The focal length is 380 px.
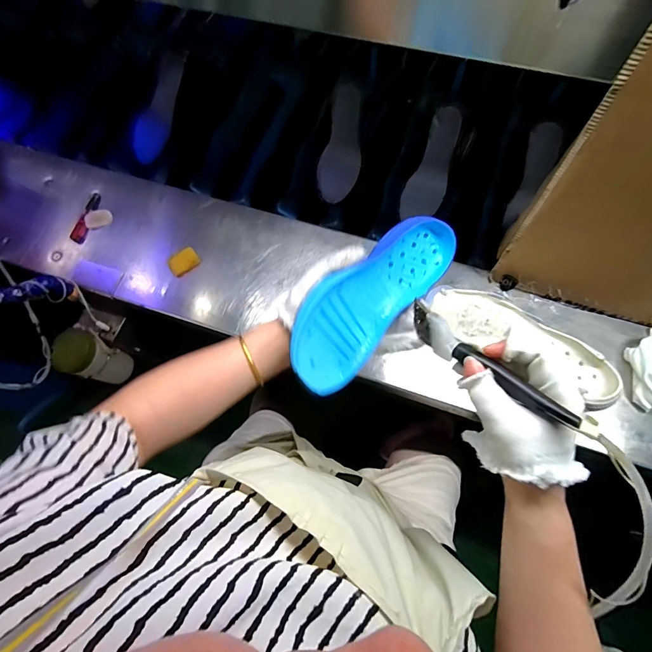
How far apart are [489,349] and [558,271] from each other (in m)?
0.354

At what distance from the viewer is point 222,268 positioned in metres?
0.658

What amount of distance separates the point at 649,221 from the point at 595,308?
16.3 centimetres

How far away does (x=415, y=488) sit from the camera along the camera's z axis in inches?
25.11

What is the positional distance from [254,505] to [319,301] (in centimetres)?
20.3

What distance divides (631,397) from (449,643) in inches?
19.60

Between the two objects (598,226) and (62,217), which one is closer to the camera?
(598,226)

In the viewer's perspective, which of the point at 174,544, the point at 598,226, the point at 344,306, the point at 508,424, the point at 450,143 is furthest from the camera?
the point at 450,143

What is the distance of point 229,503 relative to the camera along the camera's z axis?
0.788ft

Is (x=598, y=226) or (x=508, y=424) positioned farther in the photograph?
(x=598, y=226)

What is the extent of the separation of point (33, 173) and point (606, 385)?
1091 millimetres

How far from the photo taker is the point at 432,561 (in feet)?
1.009

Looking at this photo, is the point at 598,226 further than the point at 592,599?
Yes

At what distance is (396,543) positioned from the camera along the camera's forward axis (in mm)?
289

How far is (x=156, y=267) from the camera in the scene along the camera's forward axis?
2.238 feet

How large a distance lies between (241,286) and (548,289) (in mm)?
495

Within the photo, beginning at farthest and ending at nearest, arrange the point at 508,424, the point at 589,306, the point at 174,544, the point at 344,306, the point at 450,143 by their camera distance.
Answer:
1. the point at 450,143
2. the point at 589,306
3. the point at 344,306
4. the point at 508,424
5. the point at 174,544

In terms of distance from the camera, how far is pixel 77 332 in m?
0.694

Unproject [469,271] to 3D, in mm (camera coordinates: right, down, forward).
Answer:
(243, -92, 640)

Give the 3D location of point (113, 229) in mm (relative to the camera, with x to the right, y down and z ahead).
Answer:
(-401, -182, 712)

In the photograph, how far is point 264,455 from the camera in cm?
30.6

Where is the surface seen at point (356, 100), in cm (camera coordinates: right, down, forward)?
(5.8, -43.7, 73.0)

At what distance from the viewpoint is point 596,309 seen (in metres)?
0.596
